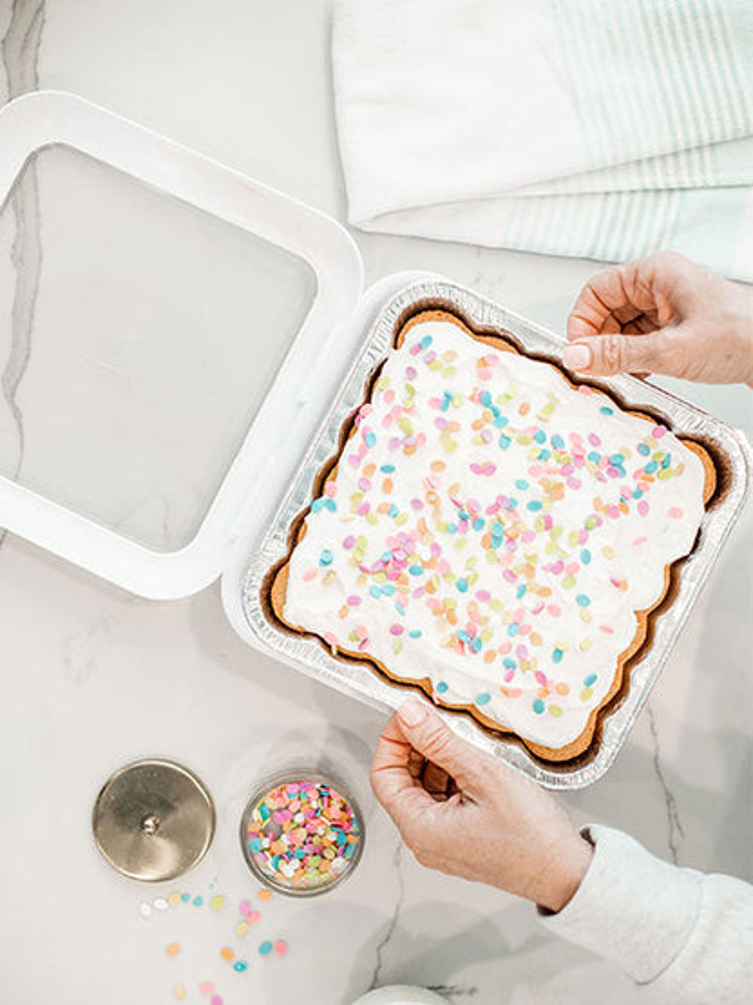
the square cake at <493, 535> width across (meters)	0.199
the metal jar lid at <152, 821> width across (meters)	0.072
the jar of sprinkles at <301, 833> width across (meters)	0.072
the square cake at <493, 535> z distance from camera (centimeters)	90.9
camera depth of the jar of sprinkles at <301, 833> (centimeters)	95.1
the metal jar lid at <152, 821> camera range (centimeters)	96.2
